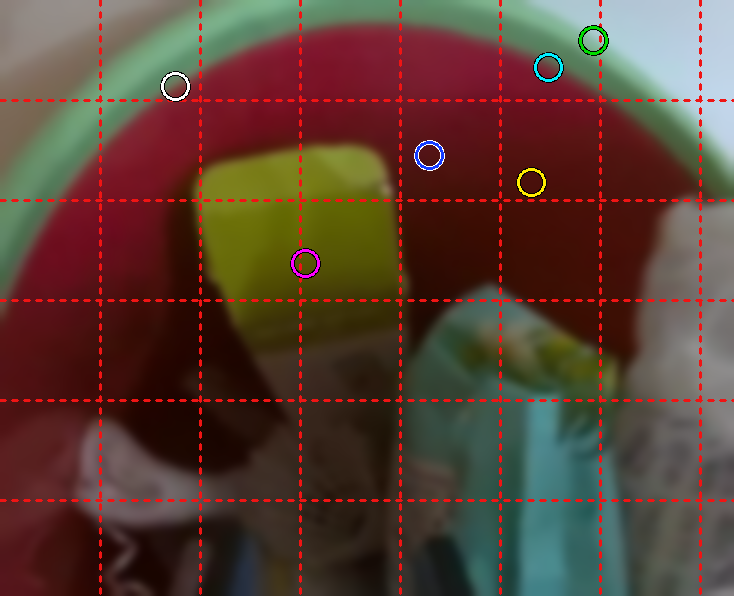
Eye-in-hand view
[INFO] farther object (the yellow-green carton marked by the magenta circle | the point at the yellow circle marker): the point at the yellow circle marker
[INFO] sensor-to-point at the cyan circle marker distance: 174 millimetres
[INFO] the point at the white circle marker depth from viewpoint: 141 millimetres
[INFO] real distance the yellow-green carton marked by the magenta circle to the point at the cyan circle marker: 88 millimetres
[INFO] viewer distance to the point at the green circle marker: 175 millimetres
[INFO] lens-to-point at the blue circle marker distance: 188 millimetres
